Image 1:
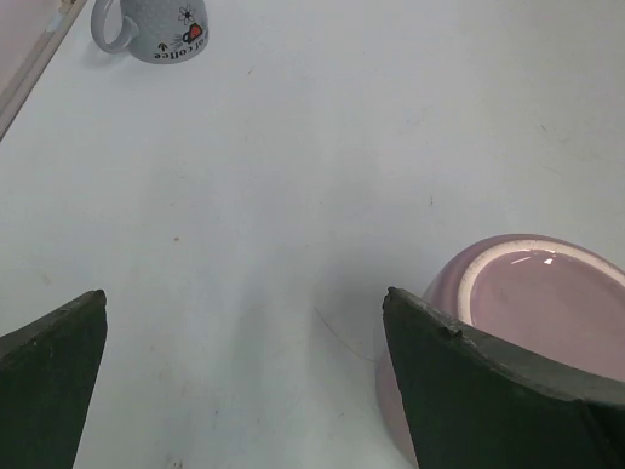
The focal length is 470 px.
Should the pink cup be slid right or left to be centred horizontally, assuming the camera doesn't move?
left
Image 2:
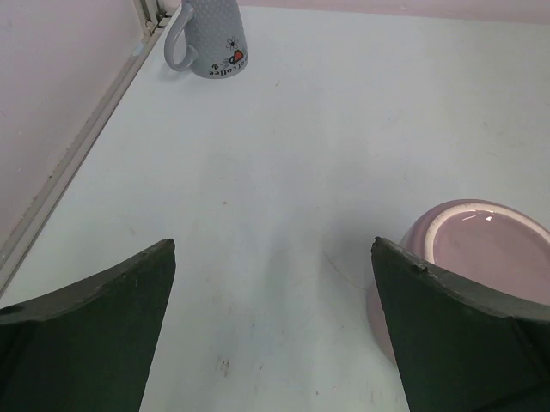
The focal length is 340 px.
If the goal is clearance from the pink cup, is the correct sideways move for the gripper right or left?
left
